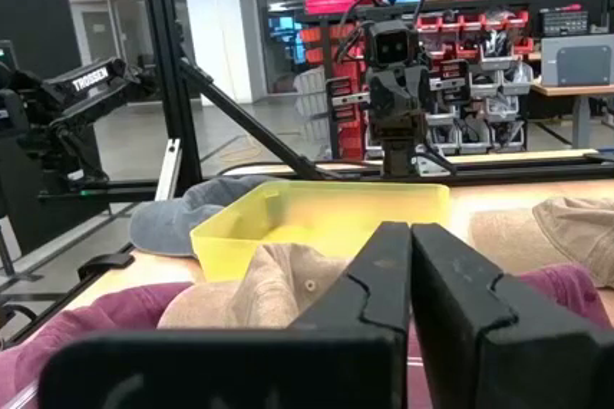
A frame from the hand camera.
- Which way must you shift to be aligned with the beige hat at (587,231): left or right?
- Right, I think.
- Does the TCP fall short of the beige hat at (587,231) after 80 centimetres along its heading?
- No.
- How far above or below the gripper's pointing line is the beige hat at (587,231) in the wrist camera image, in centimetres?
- Looks like 18.6 centimetres down.
